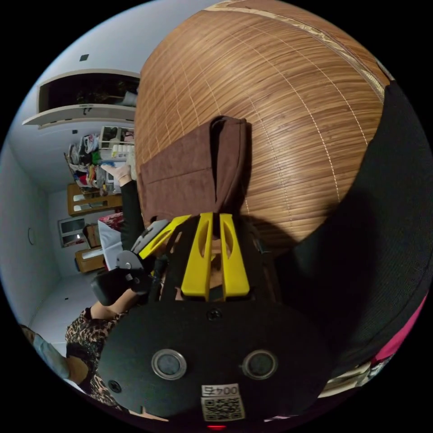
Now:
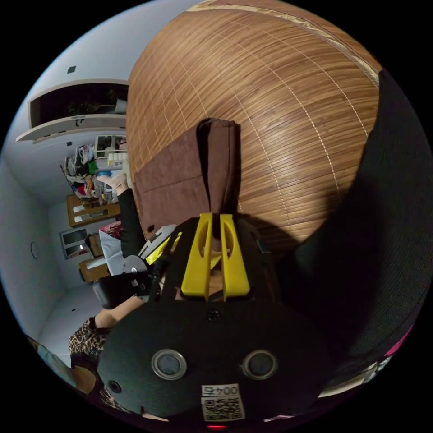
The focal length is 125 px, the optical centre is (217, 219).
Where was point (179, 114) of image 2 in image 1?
[192, 110]
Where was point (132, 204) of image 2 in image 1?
[135, 195]
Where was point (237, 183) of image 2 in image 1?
[245, 178]
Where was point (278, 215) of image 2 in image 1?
[281, 211]
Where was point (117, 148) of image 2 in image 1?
[122, 140]
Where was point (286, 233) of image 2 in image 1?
[288, 229]
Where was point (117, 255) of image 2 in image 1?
[115, 246]
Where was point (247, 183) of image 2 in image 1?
[255, 179]
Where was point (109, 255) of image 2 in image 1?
[107, 246]
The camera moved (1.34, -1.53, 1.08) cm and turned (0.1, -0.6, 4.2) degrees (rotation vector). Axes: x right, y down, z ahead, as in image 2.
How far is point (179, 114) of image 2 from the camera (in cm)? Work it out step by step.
In image 1: (192, 110)
Lens distortion: too large to triangulate
Depth ≈ 25.8 cm
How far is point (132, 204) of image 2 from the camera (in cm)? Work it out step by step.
In image 1: (135, 195)
Lens distortion: too large to triangulate
Depth ≈ 72.7 cm
